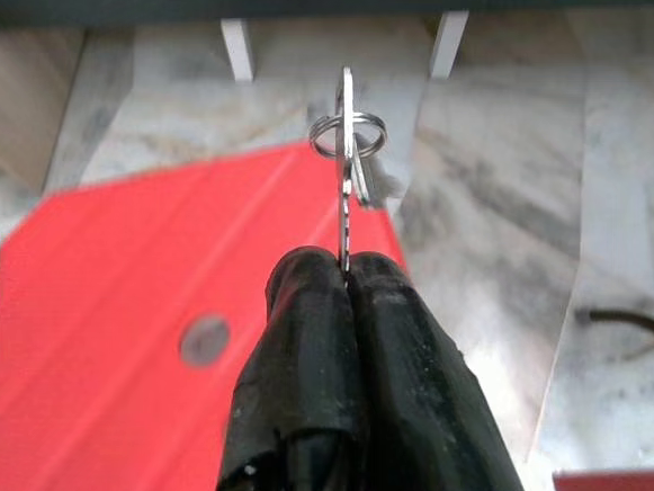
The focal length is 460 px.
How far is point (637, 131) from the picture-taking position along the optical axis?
2.831 ft

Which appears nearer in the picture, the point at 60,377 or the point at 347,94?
the point at 347,94

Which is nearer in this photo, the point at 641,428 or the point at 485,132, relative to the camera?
the point at 641,428

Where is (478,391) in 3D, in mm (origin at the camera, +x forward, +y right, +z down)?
(62, 21, 20)

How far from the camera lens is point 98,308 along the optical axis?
26.1 centimetres

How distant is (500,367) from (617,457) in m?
0.191

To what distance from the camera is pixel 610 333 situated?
70.3 cm

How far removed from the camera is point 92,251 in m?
0.277

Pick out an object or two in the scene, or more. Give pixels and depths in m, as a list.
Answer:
- keys (349, 150): 0.101 m

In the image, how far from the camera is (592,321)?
0.706 m

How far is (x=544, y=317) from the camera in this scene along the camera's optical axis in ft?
2.341

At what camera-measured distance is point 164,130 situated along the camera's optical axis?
870 mm

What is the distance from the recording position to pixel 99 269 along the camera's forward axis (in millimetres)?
272

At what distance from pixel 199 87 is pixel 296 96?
20.3 cm

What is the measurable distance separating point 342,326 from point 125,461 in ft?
0.713

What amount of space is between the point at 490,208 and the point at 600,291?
8.58 inches

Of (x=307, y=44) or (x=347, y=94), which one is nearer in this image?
(x=347, y=94)

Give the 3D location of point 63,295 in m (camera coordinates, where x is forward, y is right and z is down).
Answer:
(0.264, -0.160, 0.030)
